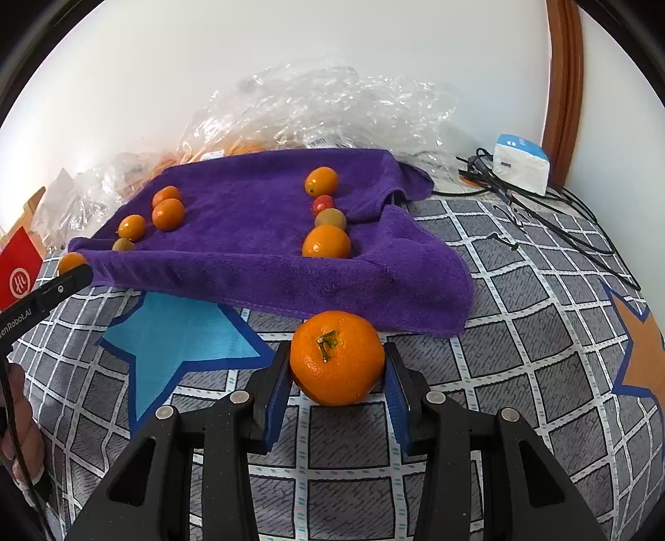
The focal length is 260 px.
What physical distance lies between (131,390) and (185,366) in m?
0.049

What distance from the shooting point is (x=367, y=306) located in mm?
139

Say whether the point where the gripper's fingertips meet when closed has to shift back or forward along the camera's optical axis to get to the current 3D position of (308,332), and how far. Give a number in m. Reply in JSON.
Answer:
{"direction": "back", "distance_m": 0.027}

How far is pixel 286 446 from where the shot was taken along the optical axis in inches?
4.01

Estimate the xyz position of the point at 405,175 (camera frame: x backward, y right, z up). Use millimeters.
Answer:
(-265, 77, 122)

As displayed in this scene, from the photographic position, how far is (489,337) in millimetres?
133

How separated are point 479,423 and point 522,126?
0.558 metres

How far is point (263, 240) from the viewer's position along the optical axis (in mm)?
205

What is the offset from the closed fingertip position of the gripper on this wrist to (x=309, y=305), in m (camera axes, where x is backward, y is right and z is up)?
(-0.019, -0.017, 0.024)

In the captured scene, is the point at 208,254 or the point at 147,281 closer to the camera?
the point at 208,254

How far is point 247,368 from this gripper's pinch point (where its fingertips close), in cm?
5.4

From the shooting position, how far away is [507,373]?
0.375ft

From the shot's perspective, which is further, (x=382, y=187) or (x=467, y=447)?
(x=382, y=187)

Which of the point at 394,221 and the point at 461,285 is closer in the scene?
the point at 461,285

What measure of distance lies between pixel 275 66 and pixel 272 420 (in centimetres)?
48.3

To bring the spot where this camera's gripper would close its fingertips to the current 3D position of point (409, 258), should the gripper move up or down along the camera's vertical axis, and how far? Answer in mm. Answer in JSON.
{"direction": "up", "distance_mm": 49}

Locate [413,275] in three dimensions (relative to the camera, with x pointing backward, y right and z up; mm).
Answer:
(-129, 39, 4)

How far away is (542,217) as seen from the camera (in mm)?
227

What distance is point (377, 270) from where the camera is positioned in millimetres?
130

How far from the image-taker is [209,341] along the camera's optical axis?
146mm

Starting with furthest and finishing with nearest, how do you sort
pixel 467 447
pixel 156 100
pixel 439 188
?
pixel 156 100, pixel 439 188, pixel 467 447

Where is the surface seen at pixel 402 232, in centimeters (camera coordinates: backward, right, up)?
(-14.9, 3.9, 3.0)

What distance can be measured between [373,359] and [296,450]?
0.058m

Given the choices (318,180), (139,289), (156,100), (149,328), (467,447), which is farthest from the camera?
(156,100)

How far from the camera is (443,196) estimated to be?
26.0 centimetres

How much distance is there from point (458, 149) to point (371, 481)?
1.670 feet

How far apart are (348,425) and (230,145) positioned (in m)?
0.397
